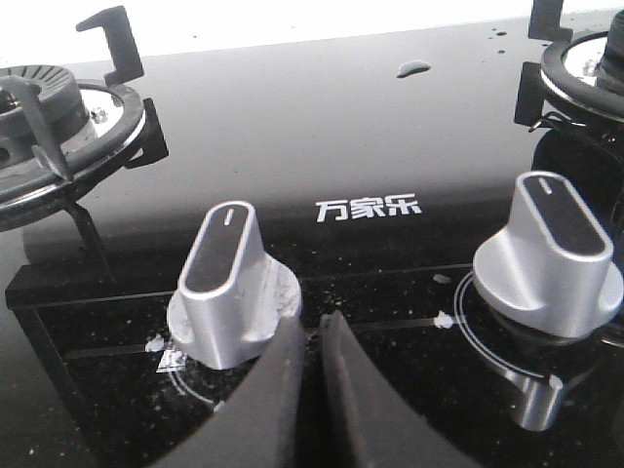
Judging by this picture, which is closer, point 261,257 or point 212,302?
point 212,302

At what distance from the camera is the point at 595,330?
0.152 m

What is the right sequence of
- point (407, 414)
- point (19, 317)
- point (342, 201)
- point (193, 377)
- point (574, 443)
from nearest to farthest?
point (407, 414)
point (574, 443)
point (193, 377)
point (19, 317)
point (342, 201)

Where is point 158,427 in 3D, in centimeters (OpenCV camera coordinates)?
(-4.6, 6.4, 14.5)

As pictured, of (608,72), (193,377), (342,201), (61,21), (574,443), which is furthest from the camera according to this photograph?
(61,21)

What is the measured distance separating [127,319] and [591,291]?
6.15 inches

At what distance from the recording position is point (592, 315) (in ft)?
0.453

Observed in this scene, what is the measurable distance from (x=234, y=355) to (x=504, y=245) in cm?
9.5

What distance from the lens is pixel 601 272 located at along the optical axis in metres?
0.130

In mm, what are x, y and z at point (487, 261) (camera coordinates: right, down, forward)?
(59, 16, 163)

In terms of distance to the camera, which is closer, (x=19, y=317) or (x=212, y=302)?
(x=212, y=302)

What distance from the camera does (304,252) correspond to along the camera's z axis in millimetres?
204

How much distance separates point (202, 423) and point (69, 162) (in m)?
0.188

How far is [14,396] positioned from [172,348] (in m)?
0.052

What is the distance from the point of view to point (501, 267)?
0.159m

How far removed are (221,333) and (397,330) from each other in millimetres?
62

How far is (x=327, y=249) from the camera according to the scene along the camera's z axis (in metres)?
0.204

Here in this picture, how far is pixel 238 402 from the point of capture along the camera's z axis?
6.8 centimetres

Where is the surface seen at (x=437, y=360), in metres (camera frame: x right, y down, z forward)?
(0.039, 0.046, 0.153)

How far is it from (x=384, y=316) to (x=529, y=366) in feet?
0.156

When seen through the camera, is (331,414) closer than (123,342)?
Yes

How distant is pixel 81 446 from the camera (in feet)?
0.470

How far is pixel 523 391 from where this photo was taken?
0.459ft
